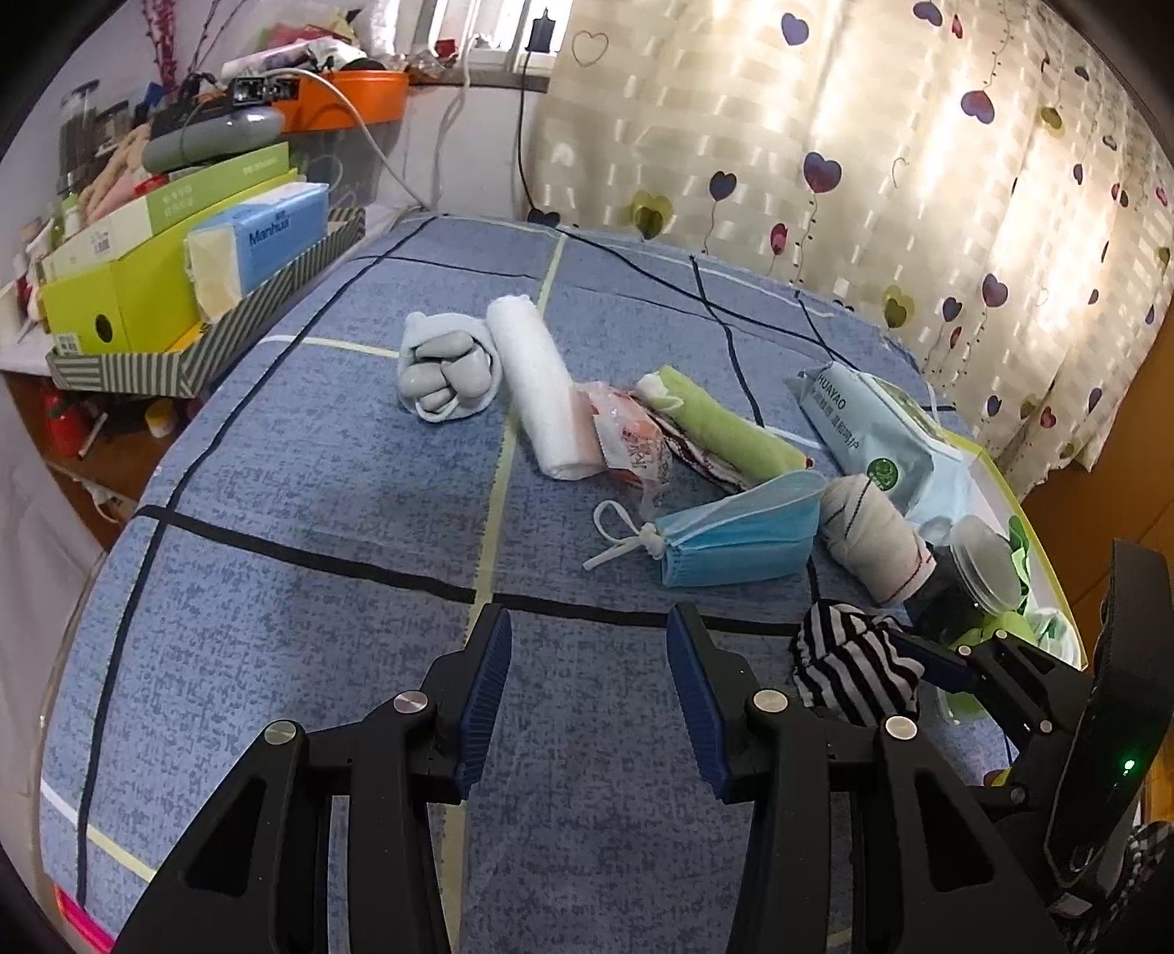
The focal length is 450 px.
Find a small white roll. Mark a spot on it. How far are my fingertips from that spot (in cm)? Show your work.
Where the fingertips would meet: pixel (584, 614), depth ≈ 13.1 cm
Small white roll: pixel (552, 409), depth ≈ 20.3 cm
Forward = object depth − fingertip depth = 20.3 − 13.1 = 7.2 cm
Right of the fingertips ≈ -1.5 cm
Down from the fingertips ≈ -7.5 cm
Distance = √(forward² + right² + down²) = √(7.2² + (-1.5)² + (-7.5)²) = 10.5 cm
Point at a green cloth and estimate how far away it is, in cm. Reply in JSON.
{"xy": [727, 435], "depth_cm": 22.7}
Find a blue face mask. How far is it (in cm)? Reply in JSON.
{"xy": [756, 534], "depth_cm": 18.6}
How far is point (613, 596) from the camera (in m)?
0.19
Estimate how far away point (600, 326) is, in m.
0.34
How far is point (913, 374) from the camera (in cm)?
48.9
